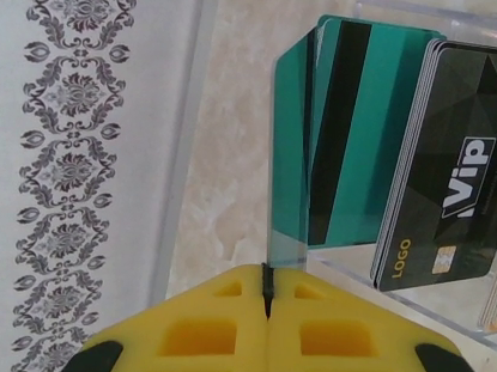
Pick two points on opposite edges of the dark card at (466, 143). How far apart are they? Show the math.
Physical size ≈ 8.6 cm
Edges: (424, 284), (496, 48)
Size in pixels = sqrt((496 - 424)^2 + (284 - 48)^2) = 247 px
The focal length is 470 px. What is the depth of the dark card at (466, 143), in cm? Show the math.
Distance from the camera = focal length * physical size / size in pixels = 470 * 8.6 / 247 = 16.4 cm
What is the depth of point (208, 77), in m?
0.33
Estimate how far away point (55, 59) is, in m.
0.30
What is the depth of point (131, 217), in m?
0.40
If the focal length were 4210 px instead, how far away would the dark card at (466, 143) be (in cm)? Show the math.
Distance from the camera = focal length * physical size / size in pixels = 4210 * 8.6 / 247 = 146.6 cm
